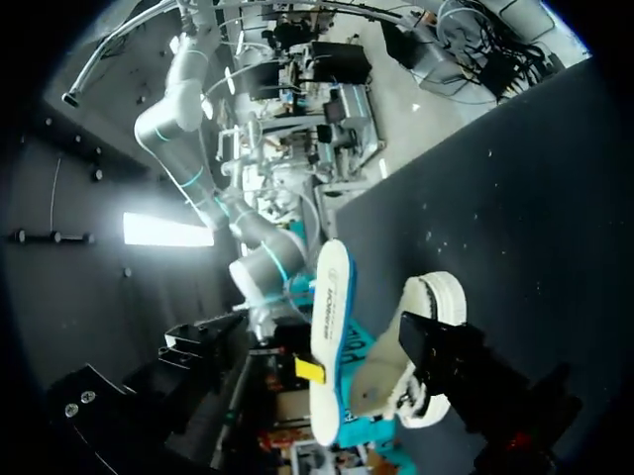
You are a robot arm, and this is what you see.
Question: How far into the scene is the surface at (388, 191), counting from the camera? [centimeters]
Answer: 34.6 cm.

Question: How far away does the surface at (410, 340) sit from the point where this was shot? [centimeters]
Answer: 9.0 cm.

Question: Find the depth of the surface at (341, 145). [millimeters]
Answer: 2271 mm.

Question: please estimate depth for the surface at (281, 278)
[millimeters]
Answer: 437 mm.

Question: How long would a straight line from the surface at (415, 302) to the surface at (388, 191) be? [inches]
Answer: 8.1 in.

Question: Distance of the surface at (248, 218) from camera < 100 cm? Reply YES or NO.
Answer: YES.

